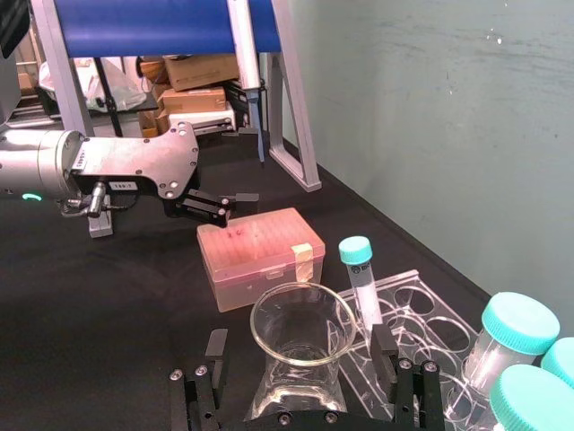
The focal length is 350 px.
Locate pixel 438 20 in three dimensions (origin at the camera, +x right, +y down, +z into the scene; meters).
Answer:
(0.335, -0.431, 0.768)

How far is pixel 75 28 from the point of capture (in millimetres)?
383

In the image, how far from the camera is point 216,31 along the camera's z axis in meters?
0.447

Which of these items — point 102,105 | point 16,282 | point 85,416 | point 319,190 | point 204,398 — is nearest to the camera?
point 204,398

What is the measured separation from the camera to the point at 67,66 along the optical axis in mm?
385

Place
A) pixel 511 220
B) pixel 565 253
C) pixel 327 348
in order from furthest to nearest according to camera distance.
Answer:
pixel 511 220, pixel 565 253, pixel 327 348

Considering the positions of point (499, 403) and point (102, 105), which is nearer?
point (499, 403)

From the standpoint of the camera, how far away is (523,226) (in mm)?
702

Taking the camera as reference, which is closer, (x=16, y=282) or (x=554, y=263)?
(x=16, y=282)

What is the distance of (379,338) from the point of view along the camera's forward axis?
0.147m

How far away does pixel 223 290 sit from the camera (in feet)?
1.091

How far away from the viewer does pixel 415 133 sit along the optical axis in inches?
35.66

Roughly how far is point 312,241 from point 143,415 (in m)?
0.210

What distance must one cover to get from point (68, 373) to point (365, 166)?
1.000 meters

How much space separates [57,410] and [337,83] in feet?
3.716

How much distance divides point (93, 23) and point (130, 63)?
213.9cm

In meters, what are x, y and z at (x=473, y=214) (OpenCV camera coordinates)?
(0.430, -0.006, 0.801)

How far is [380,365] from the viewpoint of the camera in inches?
5.61

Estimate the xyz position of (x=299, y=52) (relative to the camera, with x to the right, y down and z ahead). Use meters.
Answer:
(0.052, -0.630, 1.350)

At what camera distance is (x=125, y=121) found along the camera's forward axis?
3.777 ft

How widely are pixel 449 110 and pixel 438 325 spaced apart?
63.0cm

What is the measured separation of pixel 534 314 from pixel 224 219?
20.7 centimetres

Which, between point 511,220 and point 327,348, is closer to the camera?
point 327,348
